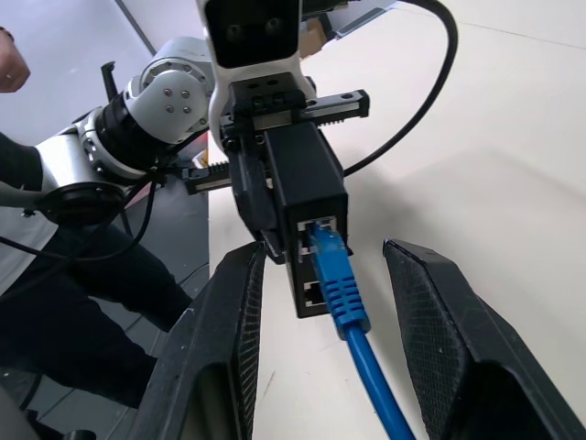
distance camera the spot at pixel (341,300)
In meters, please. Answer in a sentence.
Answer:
The z-distance from the camera to the spot at pixel (341,300) is 0.088 m.
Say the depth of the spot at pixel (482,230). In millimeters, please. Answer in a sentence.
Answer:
From where the picture was taken, the spot at pixel (482,230) is about 229 mm away.
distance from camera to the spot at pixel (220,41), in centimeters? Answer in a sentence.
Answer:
The distance from the camera to the spot at pixel (220,41) is 15.0 cm.
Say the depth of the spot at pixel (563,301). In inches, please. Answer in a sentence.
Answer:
In camera coordinates, the spot at pixel (563,301) has a depth of 7.1 in.
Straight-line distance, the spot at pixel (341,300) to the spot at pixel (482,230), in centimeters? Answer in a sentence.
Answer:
The direct distance between the spot at pixel (341,300) and the spot at pixel (482,230) works out to 18.1 cm.
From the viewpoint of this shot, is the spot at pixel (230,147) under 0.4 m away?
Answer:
yes
